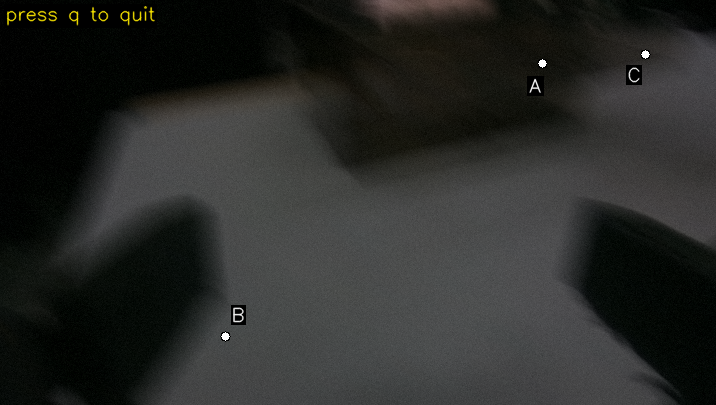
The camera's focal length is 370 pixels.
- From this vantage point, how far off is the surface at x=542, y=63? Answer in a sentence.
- Looking through the camera, the surface at x=542, y=63 is about 217 millimetres away.
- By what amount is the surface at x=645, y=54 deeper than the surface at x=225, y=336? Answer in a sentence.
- From the camera, the surface at x=645, y=54 is more distant than the surface at x=225, y=336 by 65 millimetres.
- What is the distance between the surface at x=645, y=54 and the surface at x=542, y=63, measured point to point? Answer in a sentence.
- In the real scene, the surface at x=645, y=54 and the surface at x=542, y=63 are separated by 86 millimetres, point to point.
